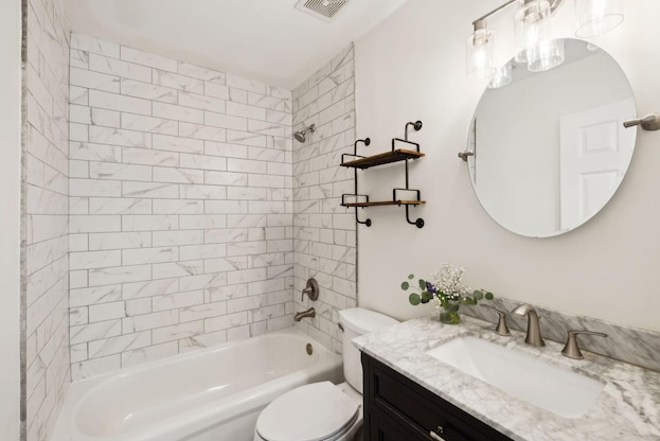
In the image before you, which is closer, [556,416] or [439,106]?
[556,416]

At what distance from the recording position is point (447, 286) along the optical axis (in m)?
1.22

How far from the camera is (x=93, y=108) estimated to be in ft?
6.23

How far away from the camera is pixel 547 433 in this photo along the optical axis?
2.01 feet

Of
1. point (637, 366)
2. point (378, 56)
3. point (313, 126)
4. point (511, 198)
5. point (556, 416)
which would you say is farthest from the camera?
point (313, 126)

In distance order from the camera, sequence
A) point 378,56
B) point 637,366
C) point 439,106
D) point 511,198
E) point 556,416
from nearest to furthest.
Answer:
point 556,416, point 637,366, point 511,198, point 439,106, point 378,56

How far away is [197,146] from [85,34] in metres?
0.89

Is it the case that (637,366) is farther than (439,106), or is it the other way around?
(439,106)

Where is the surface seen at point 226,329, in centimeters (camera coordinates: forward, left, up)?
(235, 81, -85)

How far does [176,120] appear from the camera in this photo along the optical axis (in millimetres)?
2159

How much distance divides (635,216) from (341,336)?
5.41 feet

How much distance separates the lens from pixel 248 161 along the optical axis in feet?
8.04

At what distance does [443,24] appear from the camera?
1.40m

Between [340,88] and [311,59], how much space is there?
13.5 inches

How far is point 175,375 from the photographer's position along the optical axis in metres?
2.10

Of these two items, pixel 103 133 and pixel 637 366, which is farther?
pixel 103 133

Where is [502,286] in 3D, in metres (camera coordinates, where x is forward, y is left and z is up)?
(1.19, -0.69, -0.26)

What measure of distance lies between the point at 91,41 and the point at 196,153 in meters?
0.87

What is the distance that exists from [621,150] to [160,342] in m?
2.62

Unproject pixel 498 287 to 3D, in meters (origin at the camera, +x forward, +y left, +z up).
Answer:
(1.20, -0.68, -0.27)

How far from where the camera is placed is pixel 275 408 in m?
1.40

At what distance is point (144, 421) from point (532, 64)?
110 inches

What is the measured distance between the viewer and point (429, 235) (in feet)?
4.83
